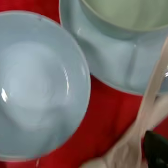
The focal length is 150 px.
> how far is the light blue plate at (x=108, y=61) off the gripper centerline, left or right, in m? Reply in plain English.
The lateral offset of the light blue plate at (x=108, y=61) from the gripper fingertips is 0.042 m to the right.
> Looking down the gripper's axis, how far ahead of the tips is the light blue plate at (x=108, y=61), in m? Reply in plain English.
The axial distance from the jaws to the light blue plate at (x=108, y=61) is 0.091 m.
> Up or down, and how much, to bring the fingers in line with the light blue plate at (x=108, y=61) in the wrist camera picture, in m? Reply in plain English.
From the hand camera's perspective, the light blue plate at (x=108, y=61) is offset from the gripper centerline by 0.021 m up.
